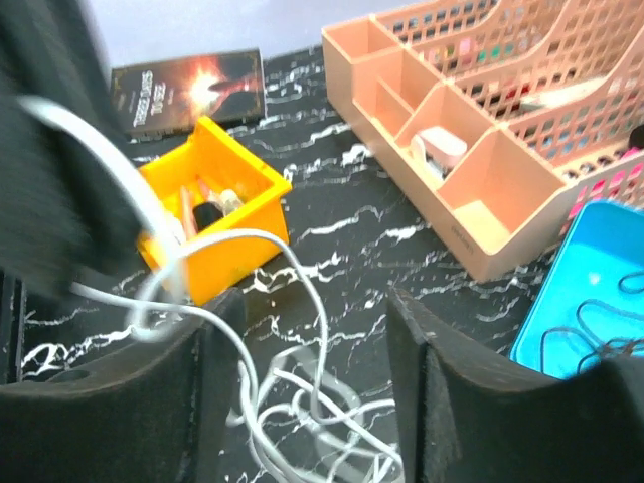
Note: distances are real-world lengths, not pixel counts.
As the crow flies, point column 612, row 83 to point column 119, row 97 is 57.5 cm.
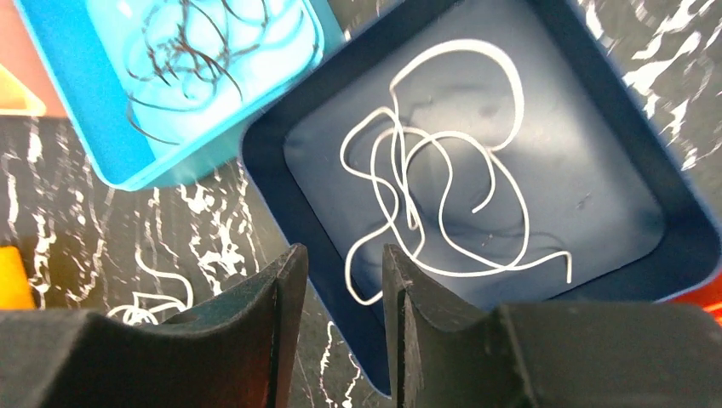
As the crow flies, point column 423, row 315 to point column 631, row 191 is 19.6 cm.
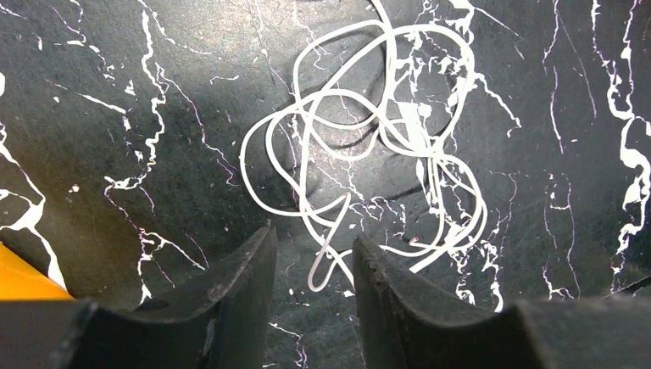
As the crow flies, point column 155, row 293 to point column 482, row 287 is 20.1 cm.
